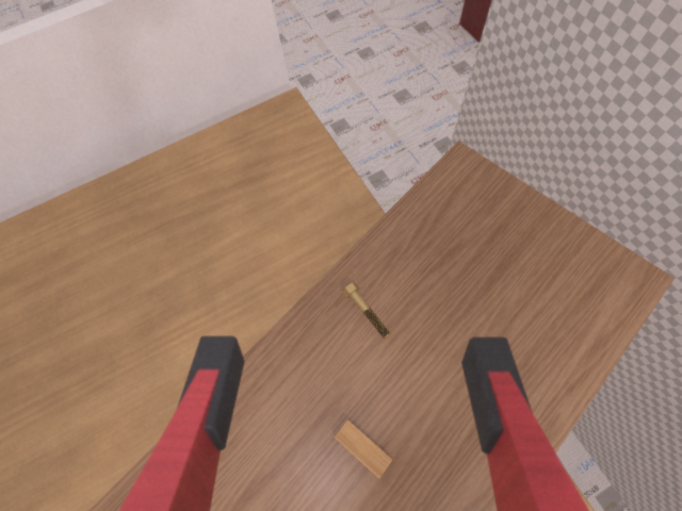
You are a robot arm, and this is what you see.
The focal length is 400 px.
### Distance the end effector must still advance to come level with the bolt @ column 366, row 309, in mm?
The bolt @ column 366, row 309: 197 mm.

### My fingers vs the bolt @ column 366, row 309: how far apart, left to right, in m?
0.019 m to the right, approximately.

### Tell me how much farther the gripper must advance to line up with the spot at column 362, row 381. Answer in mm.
That'd be 136 mm.

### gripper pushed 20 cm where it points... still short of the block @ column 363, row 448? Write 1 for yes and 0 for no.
0

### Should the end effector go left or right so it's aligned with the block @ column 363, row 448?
The answer is right.

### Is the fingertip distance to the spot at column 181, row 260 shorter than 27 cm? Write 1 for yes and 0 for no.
0

